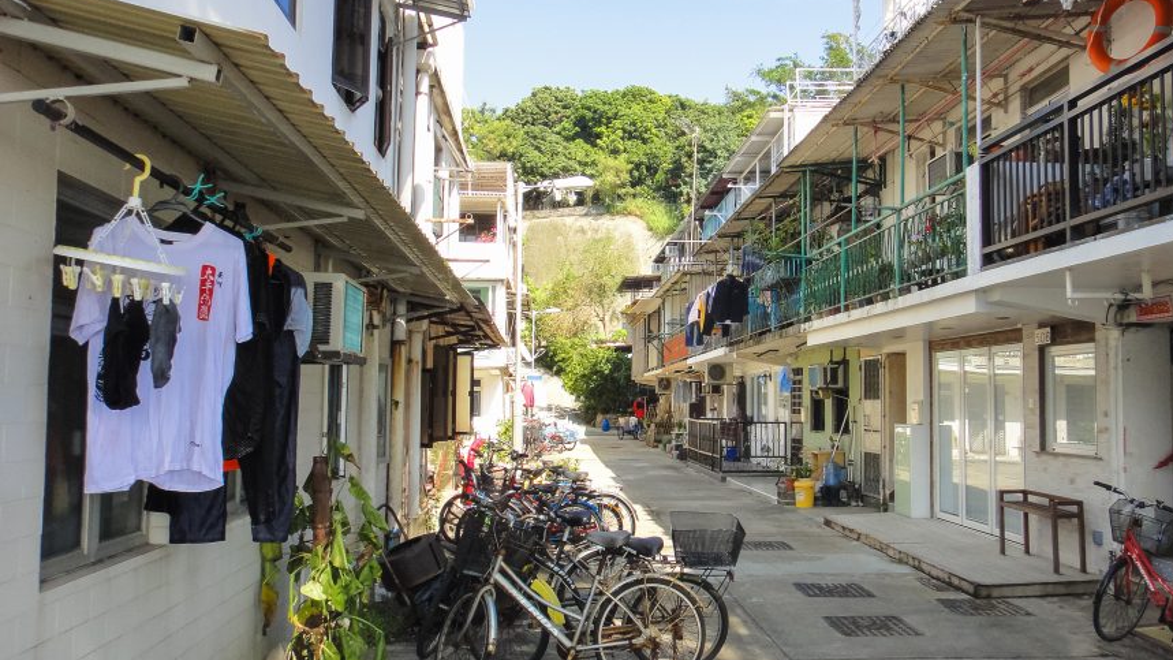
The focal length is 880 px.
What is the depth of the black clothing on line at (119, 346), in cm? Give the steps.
Edges: (131, 298), (114, 410)
True span ≈ 39.8 cm
Span in the image = sqrt((131 - 114)^2 + (410 - 298)^2) = 113 px
Distance from the camera = focal length * true span / span in the image = 880 * 39.8 / 113 = 309.9 cm
